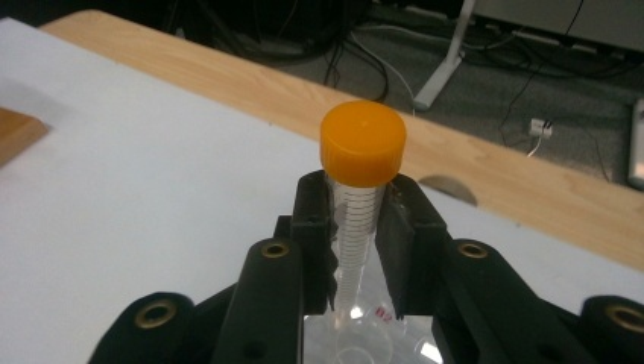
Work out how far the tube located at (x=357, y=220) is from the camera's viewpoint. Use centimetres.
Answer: 8.2 cm
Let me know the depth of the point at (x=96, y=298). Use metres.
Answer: 0.183 m
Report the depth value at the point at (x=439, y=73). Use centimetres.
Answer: 140.9 cm
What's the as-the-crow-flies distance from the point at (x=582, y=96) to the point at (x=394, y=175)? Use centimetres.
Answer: 173.6 cm
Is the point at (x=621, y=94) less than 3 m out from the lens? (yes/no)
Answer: yes
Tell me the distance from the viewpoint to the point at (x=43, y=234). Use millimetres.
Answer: 210 mm
